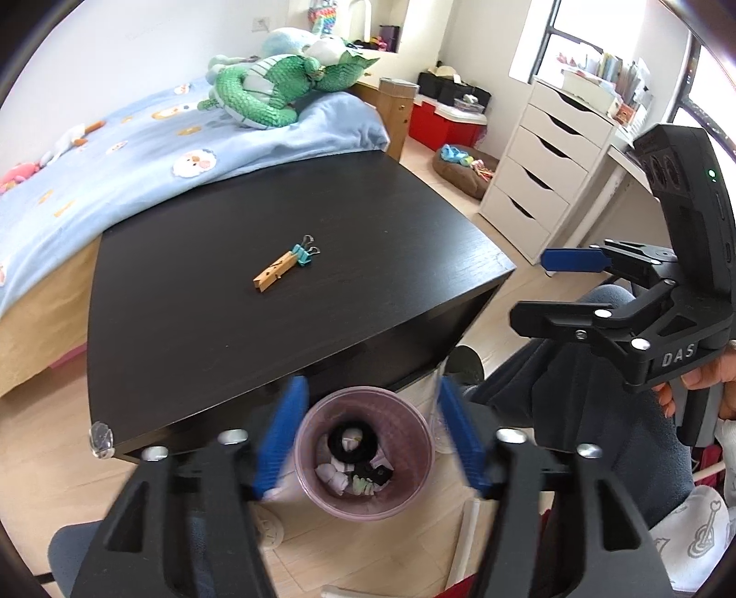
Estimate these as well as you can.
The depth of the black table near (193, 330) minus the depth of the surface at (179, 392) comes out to 0.039 meters.
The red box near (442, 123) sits 1.327 meters from the camera.
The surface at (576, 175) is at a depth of 0.694 meters.
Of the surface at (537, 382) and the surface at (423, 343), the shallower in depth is the surface at (537, 382).
